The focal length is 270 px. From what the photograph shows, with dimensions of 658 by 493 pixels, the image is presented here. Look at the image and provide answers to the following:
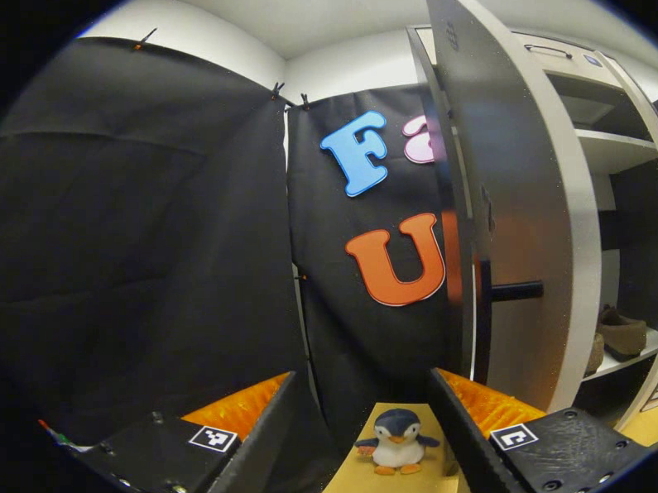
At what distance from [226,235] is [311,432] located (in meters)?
0.89

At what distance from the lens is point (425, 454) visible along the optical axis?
40.9 centimetres

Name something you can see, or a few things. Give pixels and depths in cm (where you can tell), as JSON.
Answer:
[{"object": "shoe cabinet", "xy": [629, 148]}, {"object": "toy penguin", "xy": [398, 452], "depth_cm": 38.7}]

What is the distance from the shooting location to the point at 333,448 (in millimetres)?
870

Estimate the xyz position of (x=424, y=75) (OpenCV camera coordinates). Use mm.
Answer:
(135, -309, 314)

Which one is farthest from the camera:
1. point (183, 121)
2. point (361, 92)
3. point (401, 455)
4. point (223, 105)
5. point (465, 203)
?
point (361, 92)

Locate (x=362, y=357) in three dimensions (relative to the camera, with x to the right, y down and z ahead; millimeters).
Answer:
(109, 452, 865)

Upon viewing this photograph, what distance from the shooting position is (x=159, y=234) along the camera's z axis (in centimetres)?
53.0

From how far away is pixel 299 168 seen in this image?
0.92m

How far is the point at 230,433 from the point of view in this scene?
2.78 inches

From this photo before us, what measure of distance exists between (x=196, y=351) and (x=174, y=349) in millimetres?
65

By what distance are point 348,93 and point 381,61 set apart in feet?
0.87

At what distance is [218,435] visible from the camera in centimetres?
6.7

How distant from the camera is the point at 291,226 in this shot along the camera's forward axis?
0.92 meters

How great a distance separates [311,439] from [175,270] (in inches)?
34.33

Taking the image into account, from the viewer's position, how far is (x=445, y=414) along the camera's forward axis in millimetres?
100

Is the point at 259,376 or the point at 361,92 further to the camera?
the point at 361,92

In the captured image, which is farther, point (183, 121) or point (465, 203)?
point (183, 121)
